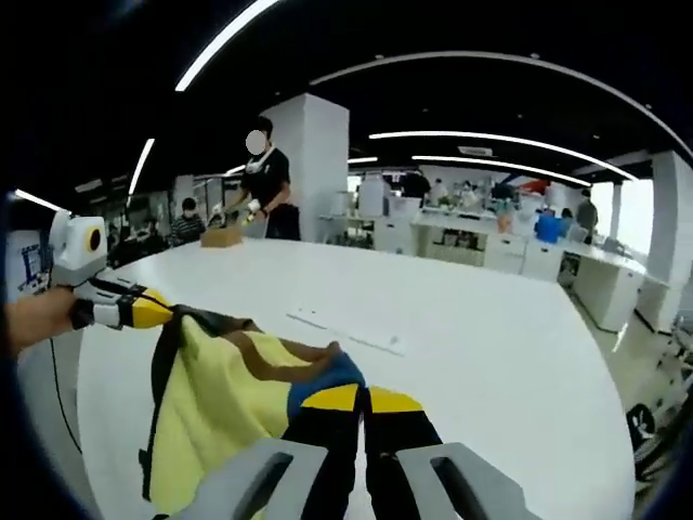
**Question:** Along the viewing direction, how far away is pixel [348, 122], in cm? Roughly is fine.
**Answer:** The depth is 316 cm.

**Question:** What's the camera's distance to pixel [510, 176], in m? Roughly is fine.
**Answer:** That's 4.15 m.

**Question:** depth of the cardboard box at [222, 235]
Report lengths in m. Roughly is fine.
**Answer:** About 1.18 m from the camera.

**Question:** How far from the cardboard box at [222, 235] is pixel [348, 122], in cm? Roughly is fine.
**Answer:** I get 310 cm.

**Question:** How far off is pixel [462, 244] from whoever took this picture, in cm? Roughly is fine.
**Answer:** About 422 cm from the camera.

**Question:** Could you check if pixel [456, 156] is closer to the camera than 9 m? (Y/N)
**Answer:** Y

